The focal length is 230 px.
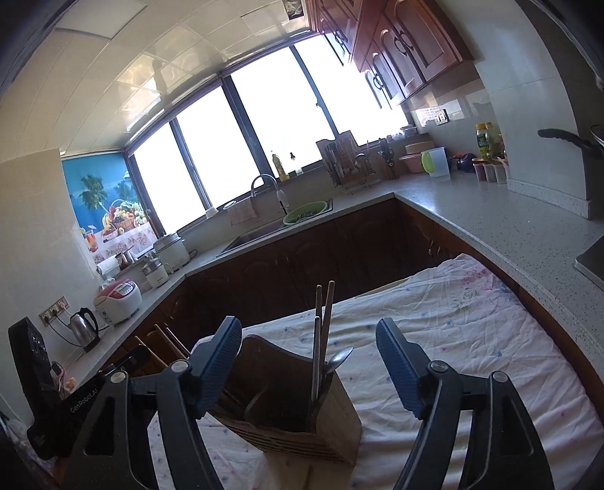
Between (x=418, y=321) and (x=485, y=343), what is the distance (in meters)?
0.134

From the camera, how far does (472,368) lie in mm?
234

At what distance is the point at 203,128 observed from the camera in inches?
68.99

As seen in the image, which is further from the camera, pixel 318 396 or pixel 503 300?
pixel 503 300

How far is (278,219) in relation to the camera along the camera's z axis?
172.3 cm

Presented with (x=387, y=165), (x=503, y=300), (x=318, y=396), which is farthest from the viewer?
(x=387, y=165)

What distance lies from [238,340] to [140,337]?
124.4 cm

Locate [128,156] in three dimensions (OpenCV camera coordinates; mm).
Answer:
(-1943, -1121, 1795)

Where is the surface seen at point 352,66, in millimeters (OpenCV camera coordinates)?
(345, -1445, 1280)

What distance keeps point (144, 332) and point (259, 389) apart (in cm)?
113.7

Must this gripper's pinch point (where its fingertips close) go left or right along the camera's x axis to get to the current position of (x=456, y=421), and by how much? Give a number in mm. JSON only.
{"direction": "right", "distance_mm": 44}

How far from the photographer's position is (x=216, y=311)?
1544mm

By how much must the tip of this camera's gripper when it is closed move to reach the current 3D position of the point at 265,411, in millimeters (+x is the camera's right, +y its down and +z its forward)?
(-42, 116, 65)

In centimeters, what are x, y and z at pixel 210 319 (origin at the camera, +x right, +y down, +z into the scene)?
(-70.3, 44.3, 155.5)

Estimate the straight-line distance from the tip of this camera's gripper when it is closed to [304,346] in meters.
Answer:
0.344

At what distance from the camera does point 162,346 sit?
1.065 metres

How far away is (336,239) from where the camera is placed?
1260mm

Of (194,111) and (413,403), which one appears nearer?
(413,403)

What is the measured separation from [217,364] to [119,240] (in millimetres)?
2228

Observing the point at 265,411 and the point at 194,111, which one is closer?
the point at 265,411

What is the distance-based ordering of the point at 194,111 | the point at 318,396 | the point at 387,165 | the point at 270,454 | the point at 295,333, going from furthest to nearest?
the point at 194,111 → the point at 387,165 → the point at 295,333 → the point at 270,454 → the point at 318,396

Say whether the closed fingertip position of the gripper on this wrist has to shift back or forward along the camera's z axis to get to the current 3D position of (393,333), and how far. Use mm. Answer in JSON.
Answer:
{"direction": "back", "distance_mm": 32}

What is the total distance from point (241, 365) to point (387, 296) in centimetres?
33.8

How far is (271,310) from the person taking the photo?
148.4 centimetres

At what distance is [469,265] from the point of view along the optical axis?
1.396 ft

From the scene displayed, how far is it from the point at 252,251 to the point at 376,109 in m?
1.422

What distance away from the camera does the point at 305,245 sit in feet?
4.240
